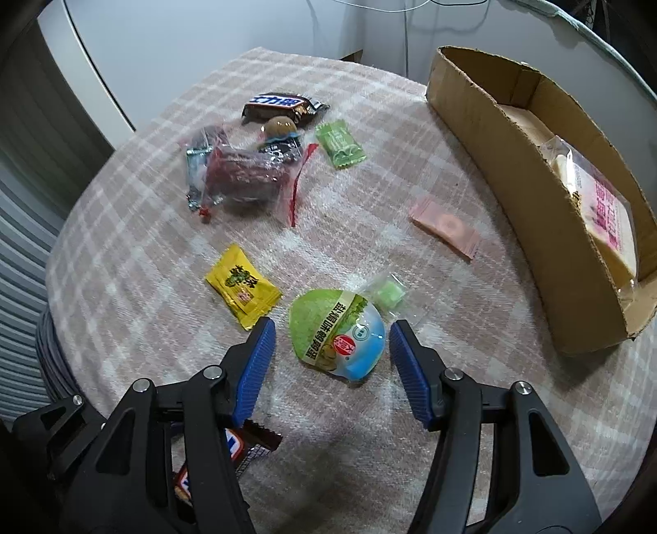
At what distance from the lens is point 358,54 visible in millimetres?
553

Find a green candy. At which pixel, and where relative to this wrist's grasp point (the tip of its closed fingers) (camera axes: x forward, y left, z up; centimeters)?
(340, 144), offset (4.5, -0.7, 12.2)

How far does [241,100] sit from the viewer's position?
8.82 inches

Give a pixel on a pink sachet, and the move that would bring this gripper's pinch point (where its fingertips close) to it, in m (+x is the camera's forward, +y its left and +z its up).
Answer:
[446, 226], offset (0.012, -0.069, 0.057)

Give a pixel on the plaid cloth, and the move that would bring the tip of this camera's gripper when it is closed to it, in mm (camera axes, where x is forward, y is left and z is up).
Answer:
(123,230), offset (35, 180, 61)

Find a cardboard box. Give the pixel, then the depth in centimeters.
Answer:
[492, 136], 12.5 centimeters

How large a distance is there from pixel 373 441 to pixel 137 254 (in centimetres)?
19.9

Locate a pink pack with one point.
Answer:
[607,210]

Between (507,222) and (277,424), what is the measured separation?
19.0 centimetres

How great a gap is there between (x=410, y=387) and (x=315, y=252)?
9.0cm

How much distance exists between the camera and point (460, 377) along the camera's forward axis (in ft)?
0.233

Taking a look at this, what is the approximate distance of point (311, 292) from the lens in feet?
0.388

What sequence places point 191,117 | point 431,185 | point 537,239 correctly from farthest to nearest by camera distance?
point 191,117 → point 431,185 → point 537,239

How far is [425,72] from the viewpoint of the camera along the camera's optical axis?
49.5cm

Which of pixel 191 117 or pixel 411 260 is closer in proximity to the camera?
pixel 411 260

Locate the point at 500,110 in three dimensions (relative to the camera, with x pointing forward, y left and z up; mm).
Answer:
(104, -101, 88)

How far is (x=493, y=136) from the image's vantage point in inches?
4.89

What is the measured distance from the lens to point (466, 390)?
0.064 metres

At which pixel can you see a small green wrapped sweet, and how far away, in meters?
(388, 293), 0.132 meters

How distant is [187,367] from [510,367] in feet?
0.608

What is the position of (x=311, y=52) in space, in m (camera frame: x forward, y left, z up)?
(0.423, 0.040, 0.459)

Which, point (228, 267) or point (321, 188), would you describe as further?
point (321, 188)

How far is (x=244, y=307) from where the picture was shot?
125mm
